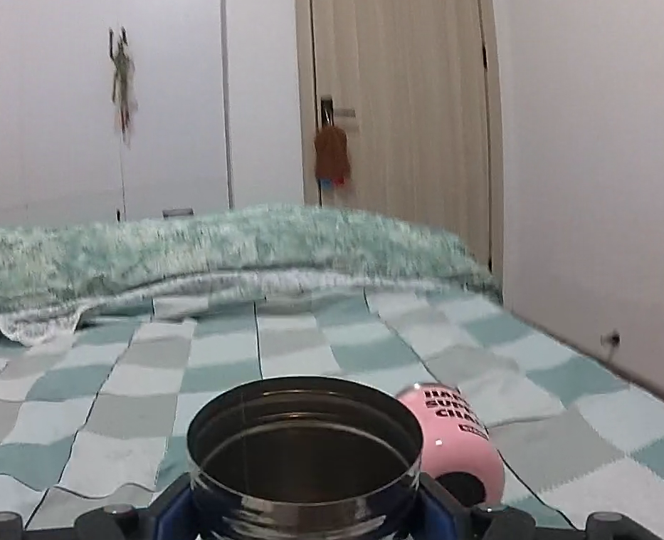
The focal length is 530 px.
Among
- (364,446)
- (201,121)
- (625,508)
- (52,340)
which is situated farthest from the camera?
(201,121)

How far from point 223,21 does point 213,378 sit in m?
1.844

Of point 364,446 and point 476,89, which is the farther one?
point 476,89

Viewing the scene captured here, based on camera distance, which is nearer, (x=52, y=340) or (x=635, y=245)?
(x=52, y=340)

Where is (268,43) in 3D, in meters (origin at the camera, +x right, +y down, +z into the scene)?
(-0.251, -0.954, 2.077)

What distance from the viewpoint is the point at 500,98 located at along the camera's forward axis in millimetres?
2328

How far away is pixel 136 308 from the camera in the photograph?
0.902 m

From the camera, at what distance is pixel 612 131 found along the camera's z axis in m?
1.687

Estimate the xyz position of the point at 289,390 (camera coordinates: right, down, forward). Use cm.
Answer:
(-1.2, 3.5, 15.2)

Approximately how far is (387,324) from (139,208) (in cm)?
155.2

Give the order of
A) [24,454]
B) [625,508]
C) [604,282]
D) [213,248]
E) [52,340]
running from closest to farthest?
[625,508], [24,454], [52,340], [213,248], [604,282]

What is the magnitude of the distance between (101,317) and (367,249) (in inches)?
20.88

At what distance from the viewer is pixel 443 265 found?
1.080 meters

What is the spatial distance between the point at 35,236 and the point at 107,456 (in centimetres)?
82.8

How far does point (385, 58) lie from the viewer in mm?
2193

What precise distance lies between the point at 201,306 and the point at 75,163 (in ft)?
4.727

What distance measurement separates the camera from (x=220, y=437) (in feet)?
0.458

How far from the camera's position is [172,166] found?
2066 millimetres

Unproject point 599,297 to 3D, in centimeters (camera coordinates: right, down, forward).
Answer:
(100.8, 7.3, 183.2)

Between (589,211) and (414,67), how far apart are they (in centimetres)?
96.6

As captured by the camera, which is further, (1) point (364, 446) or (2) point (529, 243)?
(2) point (529, 243)

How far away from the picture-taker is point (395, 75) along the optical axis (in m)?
2.211

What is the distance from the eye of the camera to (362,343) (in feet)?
2.434
